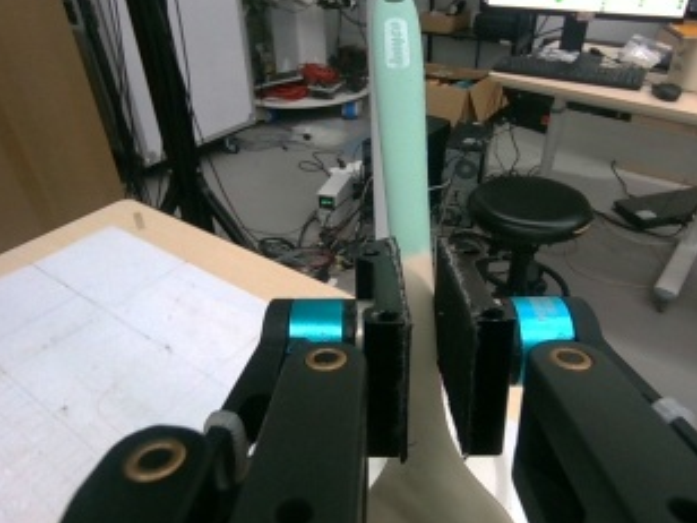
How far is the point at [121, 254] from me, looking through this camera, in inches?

Roughly 30.1 in.

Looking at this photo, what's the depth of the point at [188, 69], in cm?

Roughly 251.5 cm.

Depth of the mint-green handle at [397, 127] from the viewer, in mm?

Roughly 114 mm.

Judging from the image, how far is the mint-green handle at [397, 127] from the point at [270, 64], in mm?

Roughly 3437 mm.

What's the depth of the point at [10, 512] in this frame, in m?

Roughly 0.435 m.

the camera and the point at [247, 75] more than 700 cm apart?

No.

